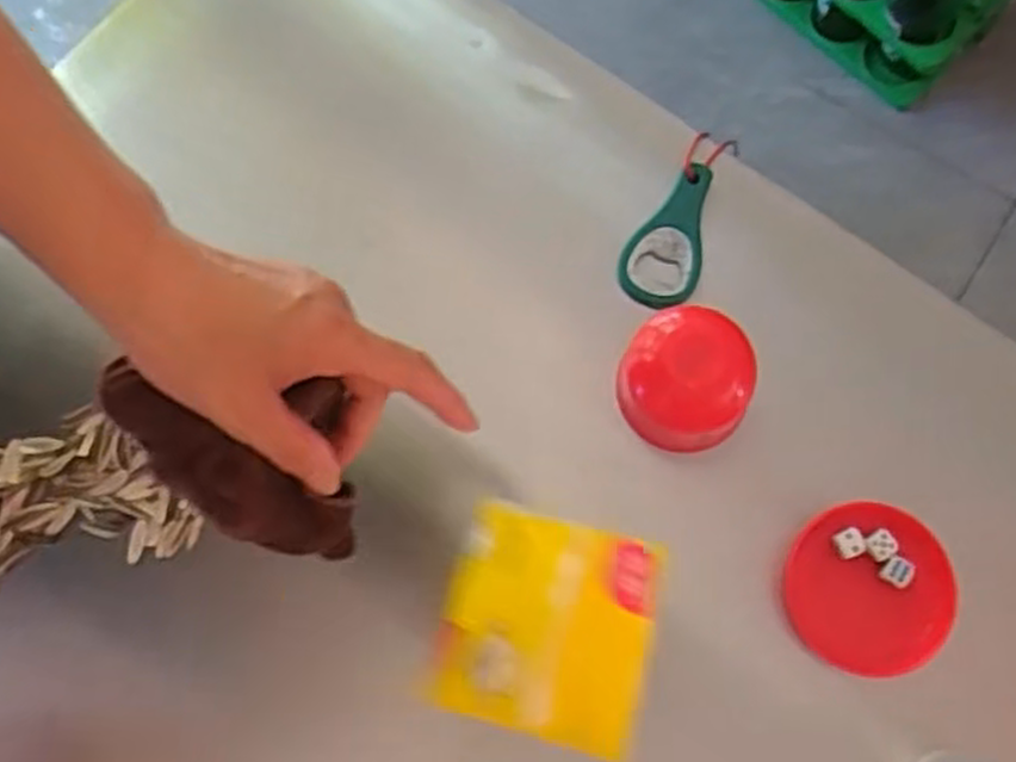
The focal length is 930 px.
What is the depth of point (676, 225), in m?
0.533
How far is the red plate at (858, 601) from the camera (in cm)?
46.7
